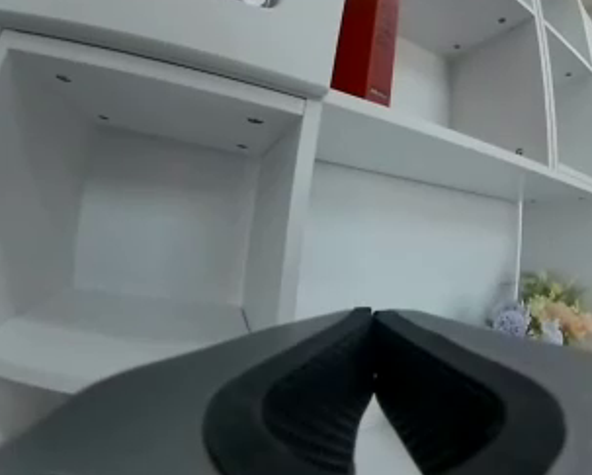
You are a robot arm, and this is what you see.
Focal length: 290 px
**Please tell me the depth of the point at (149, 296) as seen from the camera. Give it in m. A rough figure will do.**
Looks like 0.44 metres.

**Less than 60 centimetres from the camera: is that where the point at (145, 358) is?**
yes

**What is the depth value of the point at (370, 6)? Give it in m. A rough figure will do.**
The depth is 0.27 metres.

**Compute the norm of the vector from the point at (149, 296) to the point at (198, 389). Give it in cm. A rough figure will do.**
Close to 42 centimetres.

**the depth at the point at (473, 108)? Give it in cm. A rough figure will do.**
Around 49 centimetres.

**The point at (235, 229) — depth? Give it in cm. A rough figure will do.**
Around 46 centimetres.

